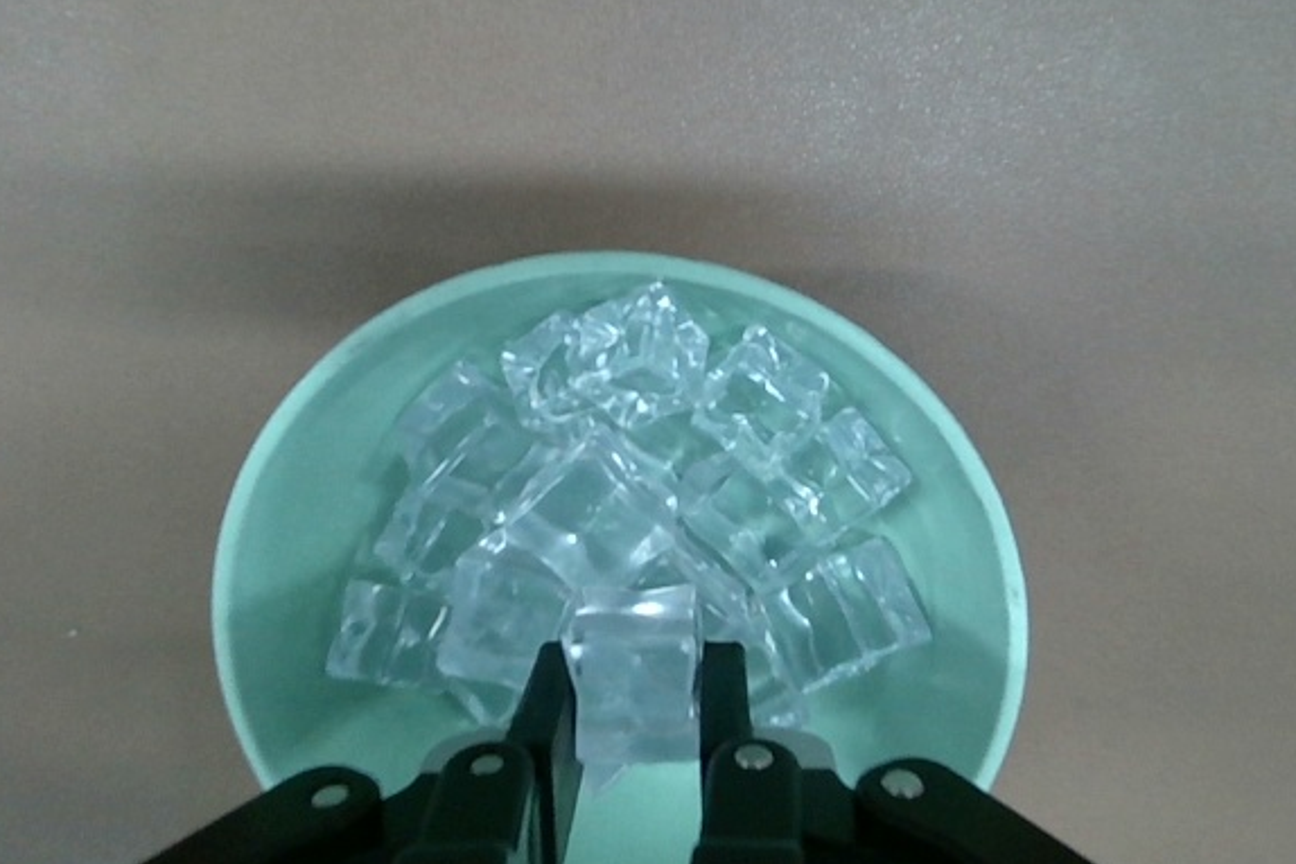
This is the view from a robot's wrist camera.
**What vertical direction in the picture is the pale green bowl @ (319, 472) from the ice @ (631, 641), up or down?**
up

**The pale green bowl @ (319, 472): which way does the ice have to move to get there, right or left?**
left

